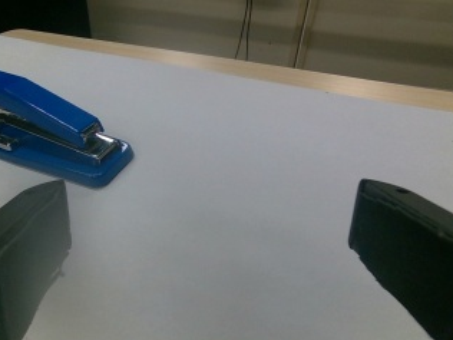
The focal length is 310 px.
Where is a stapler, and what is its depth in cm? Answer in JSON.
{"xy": [42, 132], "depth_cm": 24.0}
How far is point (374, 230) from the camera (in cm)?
8.2
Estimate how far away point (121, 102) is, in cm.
32.3
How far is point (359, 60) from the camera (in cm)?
127.5
